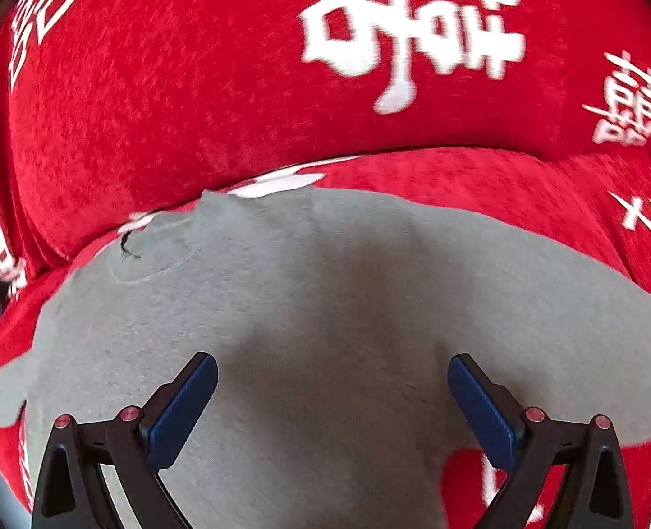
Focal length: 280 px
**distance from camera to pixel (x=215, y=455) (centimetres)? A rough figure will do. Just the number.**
11

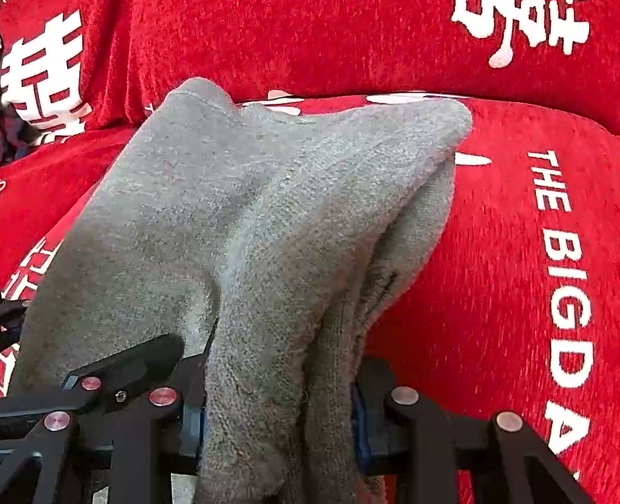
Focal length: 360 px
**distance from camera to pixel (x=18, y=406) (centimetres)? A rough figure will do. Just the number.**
8

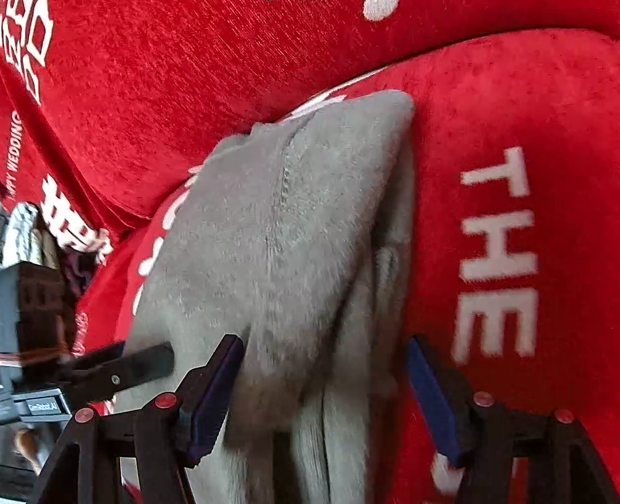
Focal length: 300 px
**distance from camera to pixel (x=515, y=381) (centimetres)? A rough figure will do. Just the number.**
9

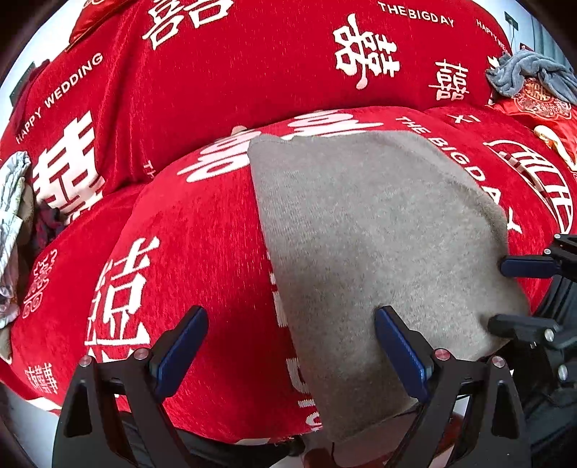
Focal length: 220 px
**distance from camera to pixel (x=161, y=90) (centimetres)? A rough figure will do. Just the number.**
34

